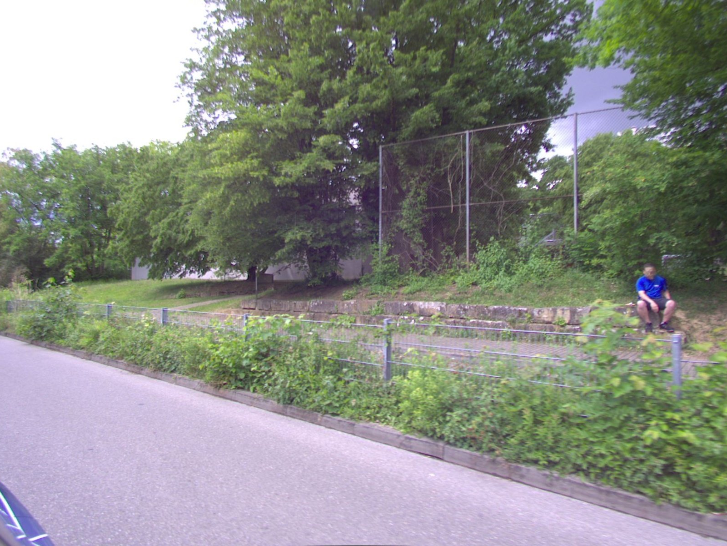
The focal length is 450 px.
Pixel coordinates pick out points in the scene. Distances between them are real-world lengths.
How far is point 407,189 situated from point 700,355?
10.6m

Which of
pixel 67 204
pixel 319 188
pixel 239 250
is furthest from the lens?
pixel 67 204

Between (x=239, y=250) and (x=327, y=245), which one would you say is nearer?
(x=327, y=245)

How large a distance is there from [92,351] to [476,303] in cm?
848

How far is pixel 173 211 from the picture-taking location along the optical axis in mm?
27607

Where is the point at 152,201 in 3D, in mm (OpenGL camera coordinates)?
(-12844, 4218, -27485)

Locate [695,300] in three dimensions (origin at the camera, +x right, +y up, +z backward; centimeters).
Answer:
(660, -53, -903)

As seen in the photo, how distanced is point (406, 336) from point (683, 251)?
608 cm

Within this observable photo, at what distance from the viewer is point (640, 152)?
30.2 feet

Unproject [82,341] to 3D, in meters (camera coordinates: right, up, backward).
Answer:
(-5.62, -1.33, -9.06)

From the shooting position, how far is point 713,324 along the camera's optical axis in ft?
27.6

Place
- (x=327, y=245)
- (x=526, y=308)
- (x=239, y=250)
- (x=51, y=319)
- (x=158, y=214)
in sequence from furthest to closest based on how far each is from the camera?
(x=158, y=214) → (x=239, y=250) → (x=327, y=245) → (x=51, y=319) → (x=526, y=308)

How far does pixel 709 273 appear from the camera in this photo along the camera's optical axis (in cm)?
990

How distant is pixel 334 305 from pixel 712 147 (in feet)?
31.6

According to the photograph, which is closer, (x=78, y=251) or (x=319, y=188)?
(x=319, y=188)

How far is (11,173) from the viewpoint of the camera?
4843cm

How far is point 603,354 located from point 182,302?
75.8 feet

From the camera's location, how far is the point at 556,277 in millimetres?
11120

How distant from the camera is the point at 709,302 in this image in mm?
8926

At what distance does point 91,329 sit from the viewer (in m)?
9.67

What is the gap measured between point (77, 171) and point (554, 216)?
55644 millimetres

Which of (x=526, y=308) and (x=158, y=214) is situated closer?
(x=526, y=308)

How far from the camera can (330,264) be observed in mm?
15247
